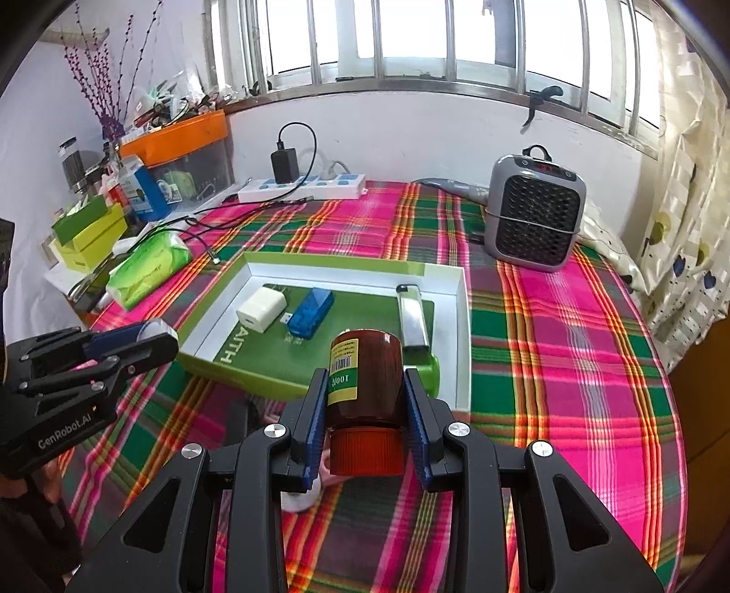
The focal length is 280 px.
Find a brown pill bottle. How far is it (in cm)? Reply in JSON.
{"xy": [366, 398], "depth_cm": 9.4}
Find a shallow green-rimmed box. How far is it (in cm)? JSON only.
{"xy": [204, 334], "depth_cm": 24.6}
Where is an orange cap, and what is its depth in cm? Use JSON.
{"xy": [363, 449], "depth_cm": 8.9}
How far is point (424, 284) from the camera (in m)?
0.27
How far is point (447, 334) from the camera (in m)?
0.24
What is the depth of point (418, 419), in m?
0.09
